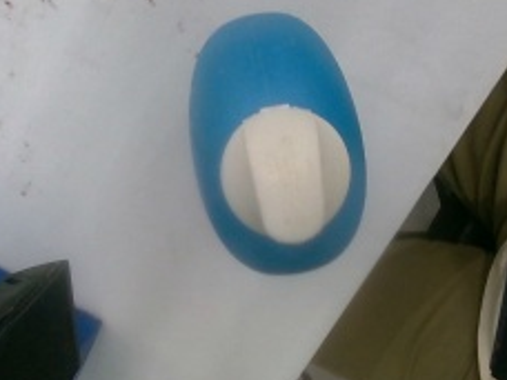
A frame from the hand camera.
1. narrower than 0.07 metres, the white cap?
yep
